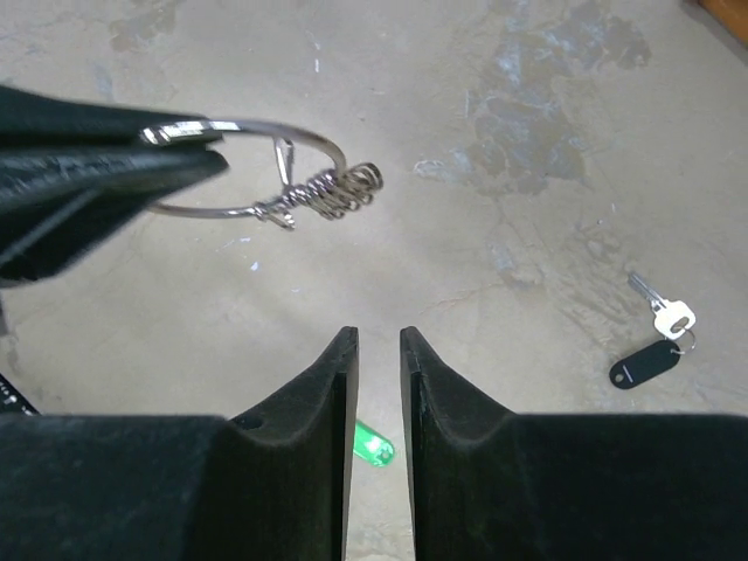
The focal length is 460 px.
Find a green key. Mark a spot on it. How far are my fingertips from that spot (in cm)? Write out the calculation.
Where the fingertips would meet: pixel (378, 335), depth ≈ 15.0 cm
Green key: pixel (372, 447), depth ≈ 34.7 cm
Forward = object depth - fingertip depth = 34.7 - 15.0 = 19.7 cm
Right of the fingertips ≈ -0.6 cm
Down from the fingertips ≈ 10.6 cm
Total distance = sqrt(forward^2 + right^2 + down^2) = sqrt(19.7^2 + (-0.6)^2 + 10.6^2) = 22.4 cm
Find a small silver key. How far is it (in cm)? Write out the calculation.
Position in the image: (673, 316)
Edge pixels: (629, 275), (685, 331)
Apparent size = sqrt((685 - 629)^2 + (331 - 275)^2) = 79 px
Actual size ≈ 5.3 cm
Distance = focal length * actual size / apparent size = 460 * 5.3 / 79 = 30.9 cm
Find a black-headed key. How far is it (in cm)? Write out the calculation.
Position in the image: (656, 359)
Edge pixels: (611, 381), (678, 348)
Apparent size = sqrt((678 - 611)^2 + (381 - 348)^2) = 75 px
Actual size ≈ 4.9 cm
Distance = focal length * actual size / apparent size = 460 * 4.9 / 75 = 30.1 cm
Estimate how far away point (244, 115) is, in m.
0.349
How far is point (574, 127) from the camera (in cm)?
31.2
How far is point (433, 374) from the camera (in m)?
0.101
